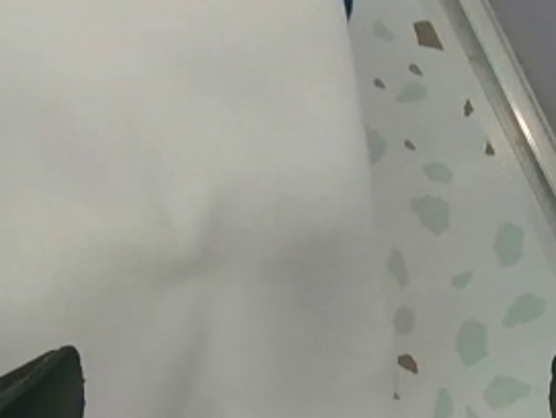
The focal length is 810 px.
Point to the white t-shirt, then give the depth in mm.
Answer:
[1,179], 231 mm

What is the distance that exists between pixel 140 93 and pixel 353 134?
0.07 meters

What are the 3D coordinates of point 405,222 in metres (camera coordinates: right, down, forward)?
(0.055, 0.006, 0.345)

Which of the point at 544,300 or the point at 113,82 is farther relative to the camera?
the point at 544,300

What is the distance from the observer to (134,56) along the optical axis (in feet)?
0.79

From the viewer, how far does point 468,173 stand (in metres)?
0.35

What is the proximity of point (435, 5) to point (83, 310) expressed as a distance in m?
0.23

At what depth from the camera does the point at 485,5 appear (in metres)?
0.39

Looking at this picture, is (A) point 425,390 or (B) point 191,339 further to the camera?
(A) point 425,390

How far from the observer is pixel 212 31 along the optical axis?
244mm

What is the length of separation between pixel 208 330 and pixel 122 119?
6.8cm

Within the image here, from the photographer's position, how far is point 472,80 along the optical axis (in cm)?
36.4

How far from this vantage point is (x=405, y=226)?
0.34 meters

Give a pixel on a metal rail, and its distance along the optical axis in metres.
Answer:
(491, 56), 0.380 metres

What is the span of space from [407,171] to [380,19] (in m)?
0.07

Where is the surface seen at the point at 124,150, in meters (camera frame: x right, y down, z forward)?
(-0.044, -0.017, 0.239)

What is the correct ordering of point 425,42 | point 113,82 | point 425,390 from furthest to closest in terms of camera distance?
point 425,42
point 425,390
point 113,82

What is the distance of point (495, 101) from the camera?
0.38 meters

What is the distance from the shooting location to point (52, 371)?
0.13m
